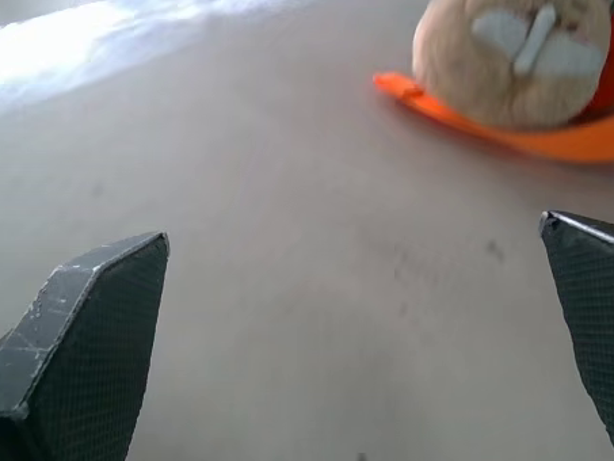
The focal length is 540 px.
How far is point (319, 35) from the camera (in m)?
0.296
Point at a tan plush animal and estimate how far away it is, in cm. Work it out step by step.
Pixel: (511, 45)
Endpoints: (429, 7), (605, 61)
Span in pixels = sqrt((605 - 429)^2 + (61 - 7)^2) = 184 px
True span: about 7.4 cm
Depth = focal length * true span / span in pixels = 540 * 7.4 / 184 = 21.7 cm
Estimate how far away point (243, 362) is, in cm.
14.1
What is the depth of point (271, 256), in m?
0.173
